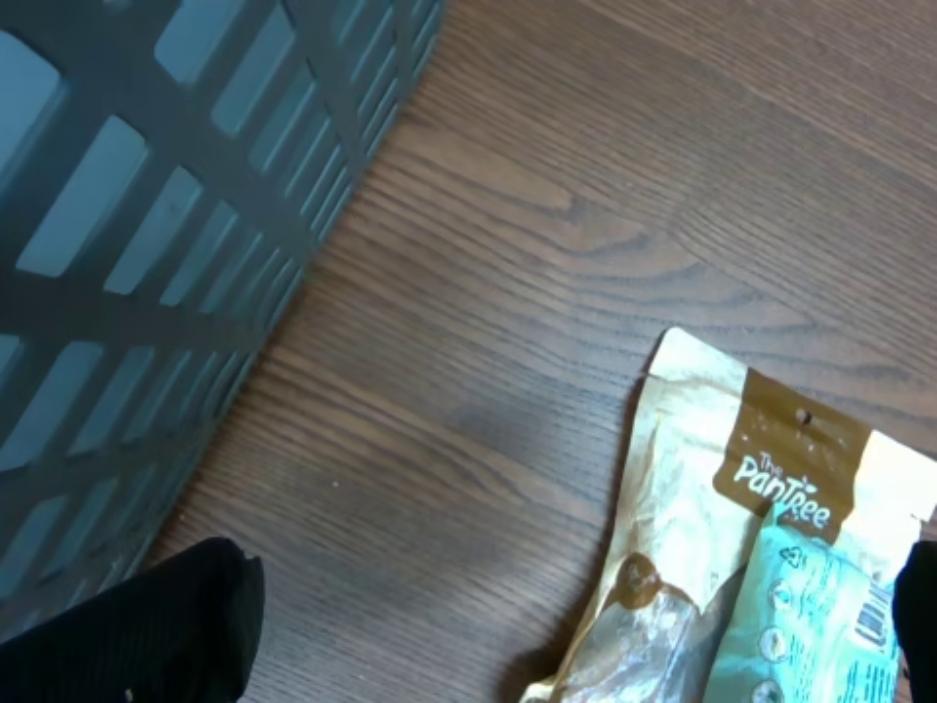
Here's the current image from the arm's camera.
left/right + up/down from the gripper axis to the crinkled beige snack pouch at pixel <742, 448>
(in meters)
right by 0.082 m, then down by 0.089 m
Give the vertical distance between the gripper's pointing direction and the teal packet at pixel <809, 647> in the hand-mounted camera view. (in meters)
down by 0.143 m
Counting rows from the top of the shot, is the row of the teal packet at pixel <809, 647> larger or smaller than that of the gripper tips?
larger
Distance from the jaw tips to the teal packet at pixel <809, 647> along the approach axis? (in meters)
0.103 m
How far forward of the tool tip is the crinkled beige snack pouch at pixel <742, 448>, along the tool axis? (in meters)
0.164 m
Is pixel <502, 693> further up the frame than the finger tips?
no
